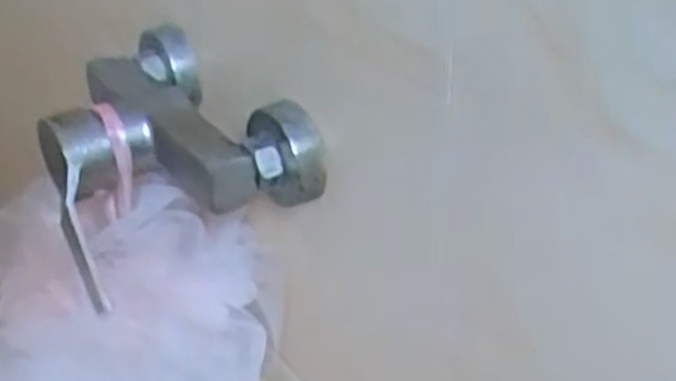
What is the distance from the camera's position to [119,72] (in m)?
0.66

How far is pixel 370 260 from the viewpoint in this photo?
1.914 feet

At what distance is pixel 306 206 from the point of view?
1.892 feet

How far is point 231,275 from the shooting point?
597 mm

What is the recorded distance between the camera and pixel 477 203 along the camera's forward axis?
1.721ft

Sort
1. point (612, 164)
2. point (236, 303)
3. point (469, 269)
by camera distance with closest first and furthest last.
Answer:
1. point (612, 164)
2. point (469, 269)
3. point (236, 303)

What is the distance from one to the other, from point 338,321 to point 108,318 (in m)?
0.14

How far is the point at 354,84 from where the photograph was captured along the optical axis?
515 millimetres

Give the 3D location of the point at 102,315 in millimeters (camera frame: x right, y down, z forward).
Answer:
(-134, 72, 549)

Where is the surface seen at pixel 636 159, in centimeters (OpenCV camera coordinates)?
(11.3, -1.2, 35.7)

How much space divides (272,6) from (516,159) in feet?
0.62

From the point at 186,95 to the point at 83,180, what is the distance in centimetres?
9.3

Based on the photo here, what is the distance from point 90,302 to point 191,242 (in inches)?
2.81

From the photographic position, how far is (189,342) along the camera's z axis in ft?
1.95

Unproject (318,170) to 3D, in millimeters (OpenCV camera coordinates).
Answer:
(-11, -11, 541)

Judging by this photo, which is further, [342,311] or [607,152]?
[342,311]

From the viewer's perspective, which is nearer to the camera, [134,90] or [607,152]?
[607,152]

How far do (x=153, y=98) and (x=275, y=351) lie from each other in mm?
185

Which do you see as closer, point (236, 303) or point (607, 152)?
point (607, 152)

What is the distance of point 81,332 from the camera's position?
1.822 ft

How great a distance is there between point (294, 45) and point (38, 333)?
24.0 centimetres

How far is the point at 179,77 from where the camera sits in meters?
0.63

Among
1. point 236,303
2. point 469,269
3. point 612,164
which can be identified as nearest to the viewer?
point 612,164
